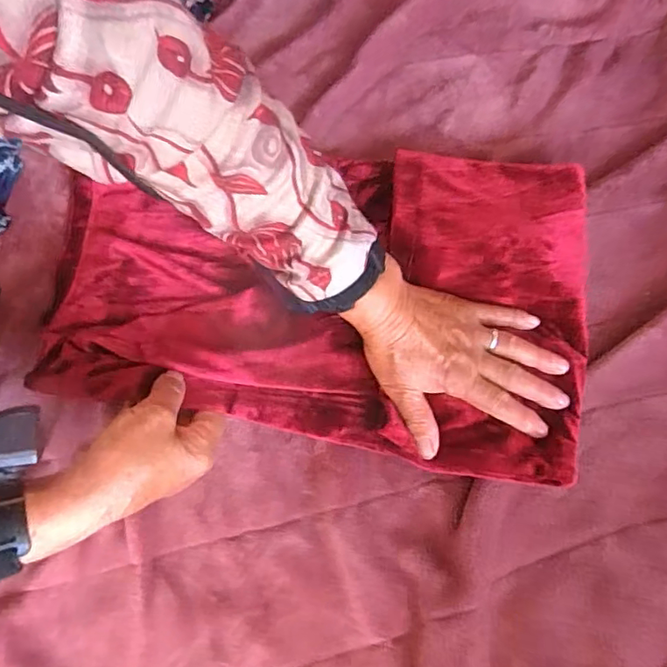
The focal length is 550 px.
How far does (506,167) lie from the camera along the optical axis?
0.482 meters

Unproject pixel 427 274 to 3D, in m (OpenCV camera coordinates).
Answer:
(0.078, -0.049, 0.455)

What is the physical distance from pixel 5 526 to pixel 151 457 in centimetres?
8.4

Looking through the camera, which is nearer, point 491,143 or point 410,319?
point 410,319

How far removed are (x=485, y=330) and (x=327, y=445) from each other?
15.7 cm

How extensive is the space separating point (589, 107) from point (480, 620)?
0.464 m

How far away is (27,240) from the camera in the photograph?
1.561ft

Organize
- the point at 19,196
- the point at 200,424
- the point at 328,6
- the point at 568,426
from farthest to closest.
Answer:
the point at 328,6 > the point at 19,196 > the point at 568,426 > the point at 200,424

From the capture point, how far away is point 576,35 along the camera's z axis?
1.745 ft

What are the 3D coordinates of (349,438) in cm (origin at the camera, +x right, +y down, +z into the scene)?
(1.3, 8.2, 42.5)

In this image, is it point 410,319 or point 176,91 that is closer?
point 176,91

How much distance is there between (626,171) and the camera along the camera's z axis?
50.3 centimetres

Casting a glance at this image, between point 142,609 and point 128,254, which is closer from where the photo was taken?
point 142,609

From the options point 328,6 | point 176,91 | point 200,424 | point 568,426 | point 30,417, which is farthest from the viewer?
point 328,6

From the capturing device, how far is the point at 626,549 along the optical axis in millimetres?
419

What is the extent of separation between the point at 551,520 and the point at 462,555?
0.252 ft

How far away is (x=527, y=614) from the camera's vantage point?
40.4 centimetres

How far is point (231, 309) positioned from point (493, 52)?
36.1 cm

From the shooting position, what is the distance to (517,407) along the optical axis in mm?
430

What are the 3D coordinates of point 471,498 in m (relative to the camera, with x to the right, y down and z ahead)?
(0.108, 0.129, 0.425)

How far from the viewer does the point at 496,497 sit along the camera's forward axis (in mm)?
426

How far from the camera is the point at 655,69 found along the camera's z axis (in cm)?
53.0

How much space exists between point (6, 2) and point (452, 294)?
35.0 centimetres
